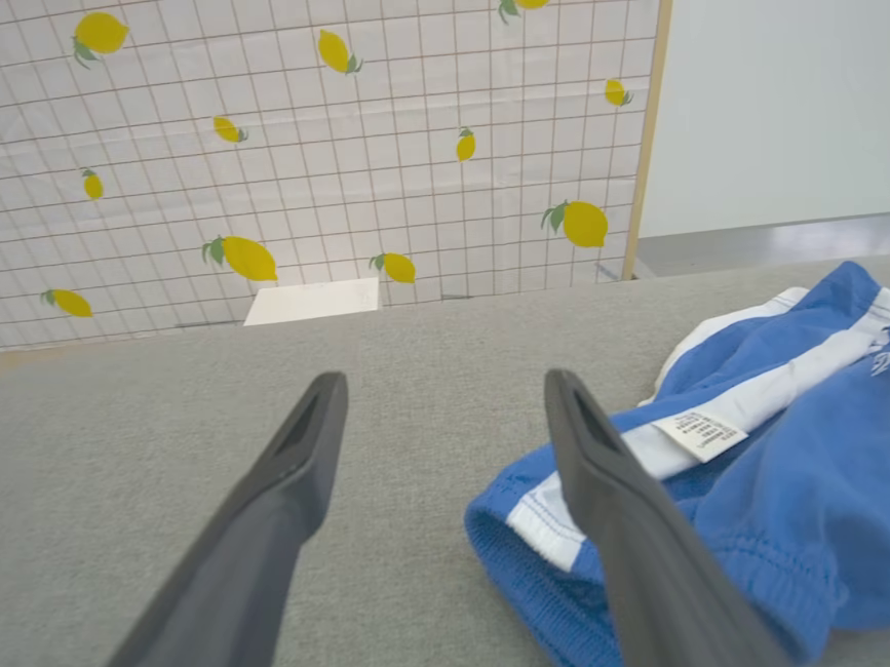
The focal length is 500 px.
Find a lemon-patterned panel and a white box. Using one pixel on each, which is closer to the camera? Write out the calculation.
Lemon-patterned panel: pixel (263, 154), depth ≈ 78.1 cm
White box: pixel (313, 301), depth ≈ 86.6 cm
Compare the depths: 78.1 < 86.6
Closer: lemon-patterned panel
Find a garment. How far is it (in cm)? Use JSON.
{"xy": [848, 482], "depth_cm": 17.3}
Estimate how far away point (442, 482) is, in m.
0.243
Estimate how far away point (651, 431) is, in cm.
21.2
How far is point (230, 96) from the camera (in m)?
0.730
